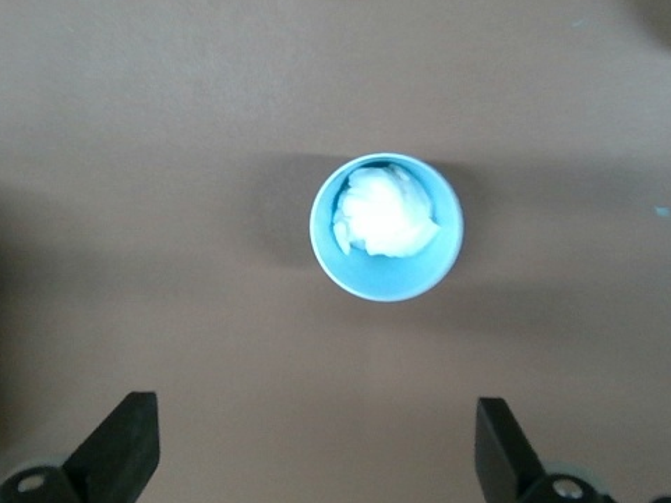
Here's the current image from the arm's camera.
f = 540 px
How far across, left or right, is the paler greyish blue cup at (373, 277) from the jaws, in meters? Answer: Probably 0.022 m right.
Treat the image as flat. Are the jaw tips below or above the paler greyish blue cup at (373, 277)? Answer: In the image, the jaw tips are below the paler greyish blue cup at (373, 277).
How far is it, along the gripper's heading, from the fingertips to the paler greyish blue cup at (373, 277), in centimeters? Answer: 14.4 cm or so.
